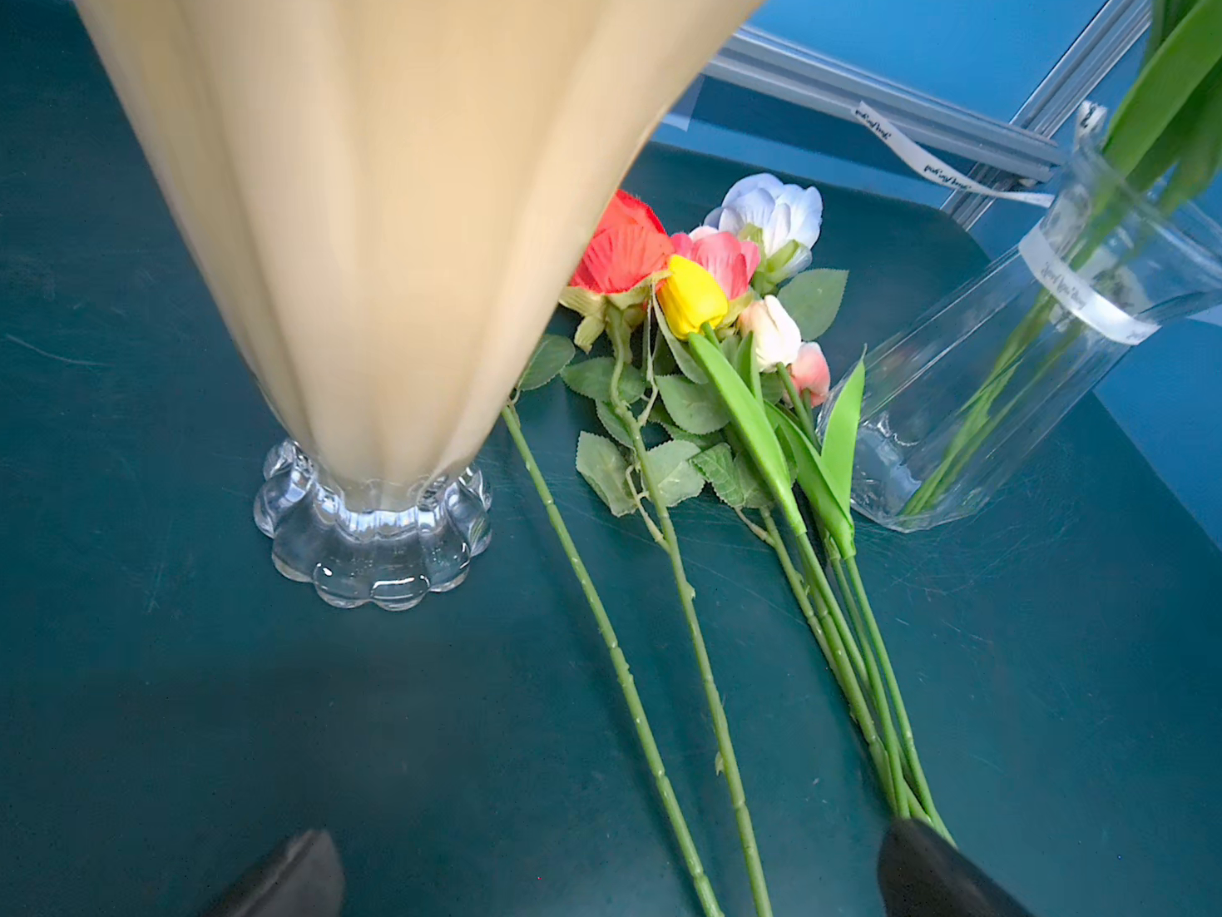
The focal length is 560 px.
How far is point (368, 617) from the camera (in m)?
0.21
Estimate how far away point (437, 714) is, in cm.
20.1
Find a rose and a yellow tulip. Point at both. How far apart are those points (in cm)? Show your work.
Rose: at (768, 210), depth ≈ 37.8 cm
Yellow tulip: at (690, 293), depth ≈ 30.4 cm
Gap across the image ≈ 10.1 cm
Depth gap = 37.8 - 30.4 = 7.4 cm
Straight-line distance = sqrt(gap across the image^2 + depth gap^2) = sqrt(10.1^2 + 7.4^2) = 12.5 cm
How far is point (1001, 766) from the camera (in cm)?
28.4
